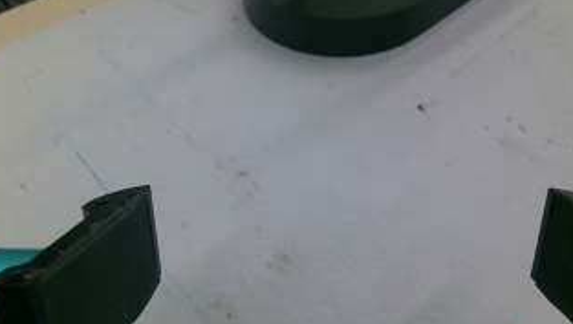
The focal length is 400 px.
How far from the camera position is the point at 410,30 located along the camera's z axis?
0.269 m

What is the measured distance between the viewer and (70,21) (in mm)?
315

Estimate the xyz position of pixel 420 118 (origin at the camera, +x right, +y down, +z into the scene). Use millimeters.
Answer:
(80, -26, 234)

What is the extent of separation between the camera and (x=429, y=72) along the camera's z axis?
25.7 cm

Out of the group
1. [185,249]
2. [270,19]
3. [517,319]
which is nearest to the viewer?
[517,319]

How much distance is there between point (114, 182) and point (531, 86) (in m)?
0.256

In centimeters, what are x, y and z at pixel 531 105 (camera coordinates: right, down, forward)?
(15.0, -3.5, 23.5)

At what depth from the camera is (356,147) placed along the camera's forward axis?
0.734ft

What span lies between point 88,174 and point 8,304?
0.596 ft

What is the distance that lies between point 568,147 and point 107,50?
0.303 m

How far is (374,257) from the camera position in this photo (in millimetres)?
184

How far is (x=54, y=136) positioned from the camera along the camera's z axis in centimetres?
24.3

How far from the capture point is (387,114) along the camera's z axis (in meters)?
0.237

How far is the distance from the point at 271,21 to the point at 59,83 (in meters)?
0.146

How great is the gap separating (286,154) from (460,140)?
0.326ft

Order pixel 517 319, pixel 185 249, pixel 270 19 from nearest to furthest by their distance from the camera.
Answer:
1. pixel 517 319
2. pixel 185 249
3. pixel 270 19

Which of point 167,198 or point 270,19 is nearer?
point 167,198

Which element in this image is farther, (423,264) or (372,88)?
(372,88)

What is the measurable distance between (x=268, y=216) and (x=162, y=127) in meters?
0.091

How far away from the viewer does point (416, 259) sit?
182mm

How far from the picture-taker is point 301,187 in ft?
0.688

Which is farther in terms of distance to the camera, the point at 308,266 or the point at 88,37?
the point at 88,37

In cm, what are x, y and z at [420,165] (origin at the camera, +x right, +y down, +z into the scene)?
(7.3, 0.2, 21.4)
